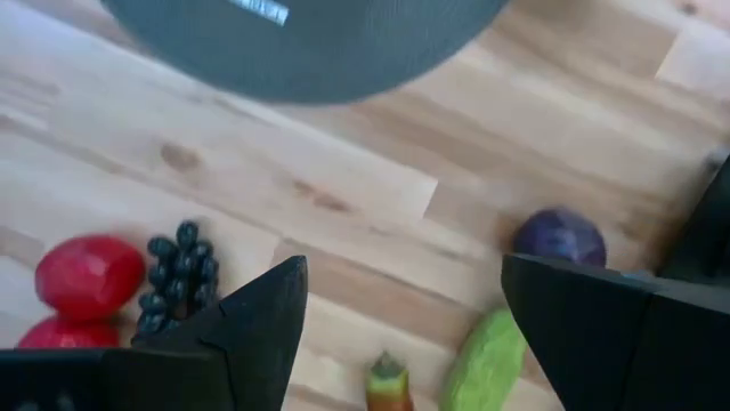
<question>Still short of the purple aubergine after the jaws advance 0.2 m straight ahead? (yes/no)</question>
<answer>no</answer>
<question>Do I correct left or right to get aligned with the purple aubergine? Reply in plain English.</question>
<answer>For alignment with the purple aubergine, the direction of travel is right.</answer>
